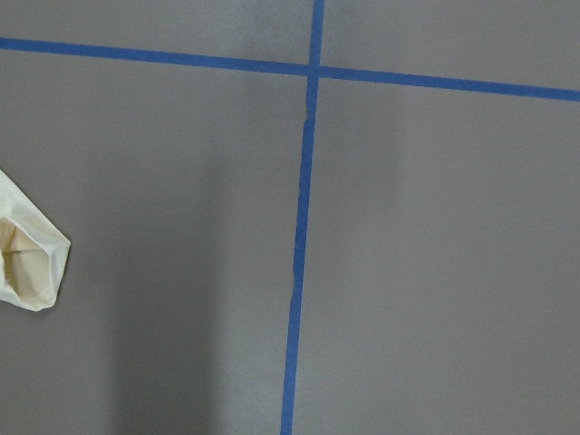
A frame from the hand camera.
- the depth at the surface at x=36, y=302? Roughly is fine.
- 35cm
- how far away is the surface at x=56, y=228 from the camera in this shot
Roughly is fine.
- 36cm
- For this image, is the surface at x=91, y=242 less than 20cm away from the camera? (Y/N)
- N
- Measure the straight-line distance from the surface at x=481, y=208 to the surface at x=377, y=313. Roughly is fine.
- 13cm
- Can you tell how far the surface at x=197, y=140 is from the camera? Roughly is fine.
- 37cm
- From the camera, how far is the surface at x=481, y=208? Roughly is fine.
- 38cm
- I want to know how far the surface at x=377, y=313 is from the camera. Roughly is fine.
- 37cm
